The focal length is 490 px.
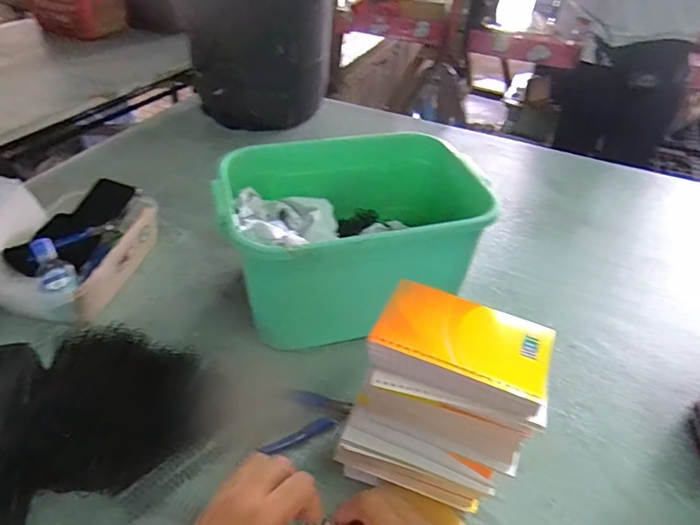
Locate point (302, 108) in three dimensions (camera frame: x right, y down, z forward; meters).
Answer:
(-0.118, -0.380, 1.206)

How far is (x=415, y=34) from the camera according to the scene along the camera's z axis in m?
2.088

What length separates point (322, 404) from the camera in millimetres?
579

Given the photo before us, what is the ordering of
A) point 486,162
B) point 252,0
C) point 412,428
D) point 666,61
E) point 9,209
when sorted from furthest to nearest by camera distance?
point 666,61 > point 486,162 > point 252,0 > point 9,209 > point 412,428

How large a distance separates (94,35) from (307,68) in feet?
4.999

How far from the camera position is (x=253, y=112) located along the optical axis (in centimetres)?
121.1

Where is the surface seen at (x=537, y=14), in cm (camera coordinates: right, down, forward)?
(87.7, -115.9, 229.1)

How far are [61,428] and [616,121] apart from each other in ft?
6.407

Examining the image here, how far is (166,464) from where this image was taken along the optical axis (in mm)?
513

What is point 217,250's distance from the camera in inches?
32.05

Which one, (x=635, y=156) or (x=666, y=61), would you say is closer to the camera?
(x=666, y=61)

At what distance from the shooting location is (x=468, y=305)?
40.9cm

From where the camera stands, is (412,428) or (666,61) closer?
(412,428)

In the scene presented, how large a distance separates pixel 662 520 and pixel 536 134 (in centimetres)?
200.0

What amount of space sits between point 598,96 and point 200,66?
55.20 inches

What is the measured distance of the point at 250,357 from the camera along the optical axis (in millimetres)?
626

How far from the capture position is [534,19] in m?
2.289

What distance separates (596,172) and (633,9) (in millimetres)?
887

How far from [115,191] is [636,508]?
0.803 meters

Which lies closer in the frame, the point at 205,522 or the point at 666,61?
the point at 205,522

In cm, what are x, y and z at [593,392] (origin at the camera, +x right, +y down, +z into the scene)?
(30.9, 16.4, 62.0)

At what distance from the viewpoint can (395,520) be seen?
309 millimetres

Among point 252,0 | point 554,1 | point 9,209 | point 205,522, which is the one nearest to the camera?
point 205,522
